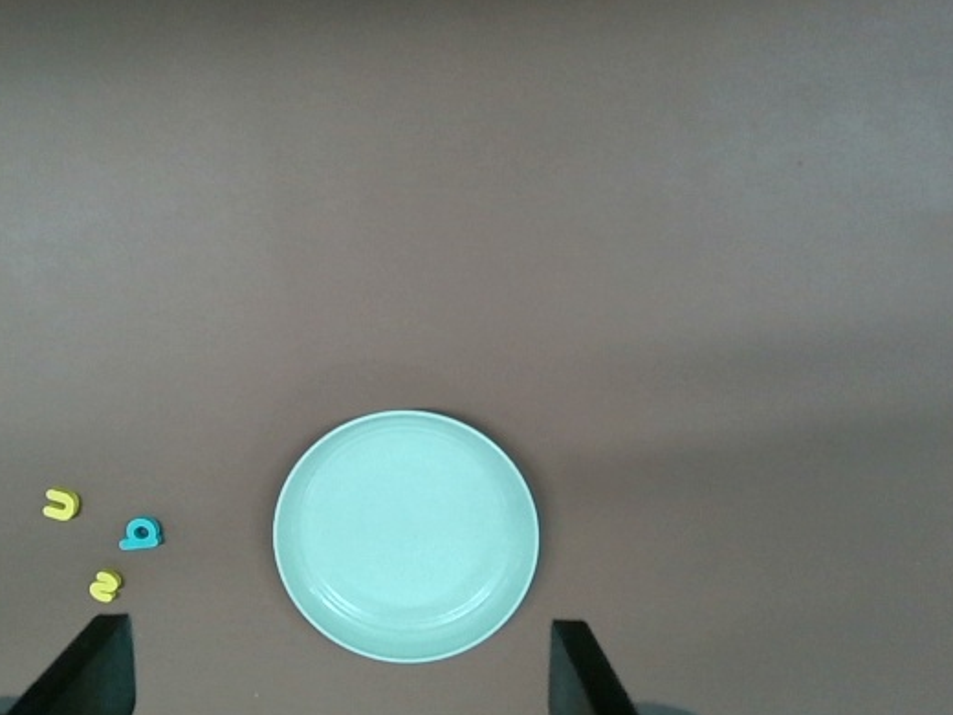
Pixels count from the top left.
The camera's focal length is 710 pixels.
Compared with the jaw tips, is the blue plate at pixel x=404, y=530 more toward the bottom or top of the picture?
The blue plate at pixel x=404, y=530 is closer to the top edge than the jaw tips.
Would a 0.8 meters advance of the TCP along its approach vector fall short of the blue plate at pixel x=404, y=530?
Nope
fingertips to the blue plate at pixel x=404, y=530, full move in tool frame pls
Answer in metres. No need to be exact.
Move 0.02 meters right, 0.10 meters down and 0.37 meters forward.
